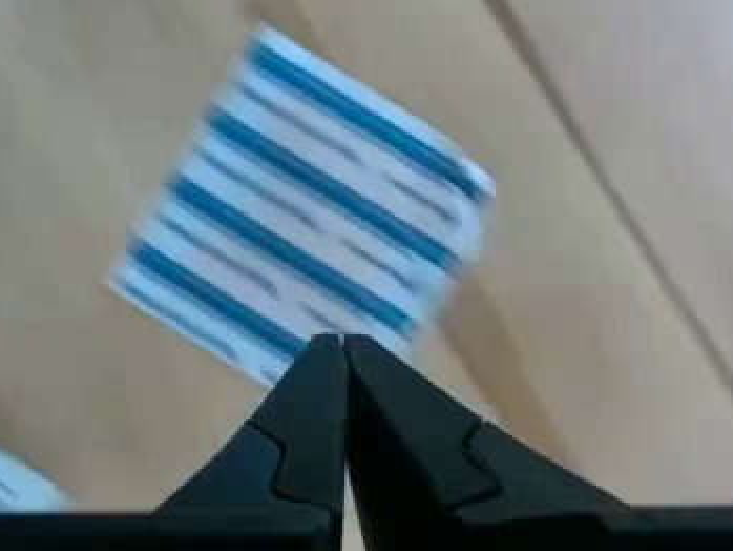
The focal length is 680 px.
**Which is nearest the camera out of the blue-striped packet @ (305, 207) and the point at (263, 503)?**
The point at (263, 503)

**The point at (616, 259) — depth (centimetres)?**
About 14.6 cm

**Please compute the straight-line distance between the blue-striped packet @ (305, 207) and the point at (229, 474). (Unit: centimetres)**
About 8.4 cm

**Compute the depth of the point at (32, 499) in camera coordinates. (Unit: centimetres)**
About 13.3 cm

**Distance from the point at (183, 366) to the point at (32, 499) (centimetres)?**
About 4.0 cm

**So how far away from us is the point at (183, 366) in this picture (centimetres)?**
About 14.1 cm

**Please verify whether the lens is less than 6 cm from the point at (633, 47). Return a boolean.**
False

